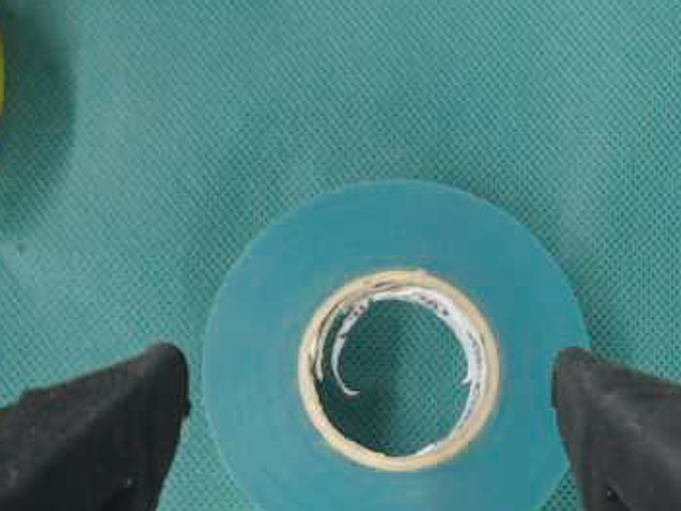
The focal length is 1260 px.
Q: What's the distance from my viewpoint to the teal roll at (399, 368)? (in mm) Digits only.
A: 244
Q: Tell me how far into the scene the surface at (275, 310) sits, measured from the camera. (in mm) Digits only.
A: 230
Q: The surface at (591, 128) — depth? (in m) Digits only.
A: 0.256
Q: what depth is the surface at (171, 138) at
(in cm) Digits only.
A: 25.3
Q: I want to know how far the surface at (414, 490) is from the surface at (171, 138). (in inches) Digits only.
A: 3.4
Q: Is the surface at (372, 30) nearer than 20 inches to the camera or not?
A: yes
